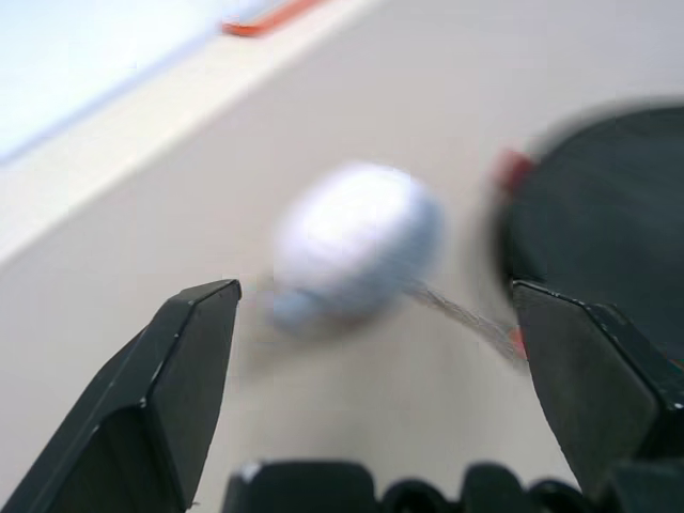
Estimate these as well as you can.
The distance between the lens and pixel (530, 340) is 9.7 centimetres.
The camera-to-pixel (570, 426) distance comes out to 7.9 centimetres.
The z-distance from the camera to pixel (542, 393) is 9.0 centimetres.
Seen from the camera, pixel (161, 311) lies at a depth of 7.5 centimetres.
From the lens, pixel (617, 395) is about 6.7 centimetres away.
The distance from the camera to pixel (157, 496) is 6.5 centimetres.
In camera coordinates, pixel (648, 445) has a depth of 6.1 centimetres.
